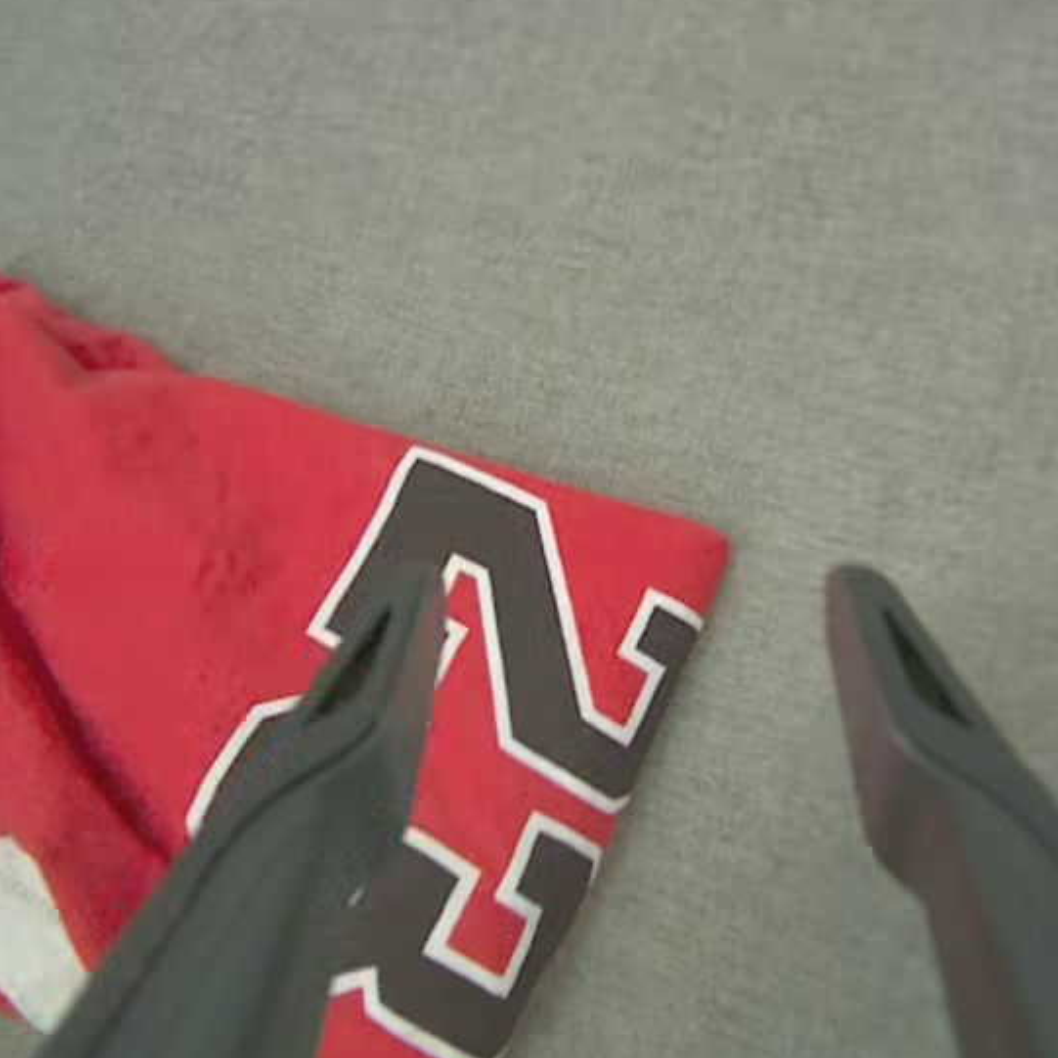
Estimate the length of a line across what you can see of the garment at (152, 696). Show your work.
Physical span ≈ 13.7 cm
Opposite edges: (23, 1014), (275, 397)
Span in the image = √((275 - 23)² + (1014 - 397)²) = 666 px
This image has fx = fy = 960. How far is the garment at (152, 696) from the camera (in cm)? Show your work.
Distance from the camera = focal length × physical span / span in the image = 960 × 13.7 / 666 = 19.7 cm
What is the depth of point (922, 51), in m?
0.220
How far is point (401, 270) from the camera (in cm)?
23.2
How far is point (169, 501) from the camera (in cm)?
19.8
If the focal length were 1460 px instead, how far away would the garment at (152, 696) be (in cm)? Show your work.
Distance from the camera = focal length × physical span / span in the image = 1460 × 13.7 / 666 = 30.0 cm
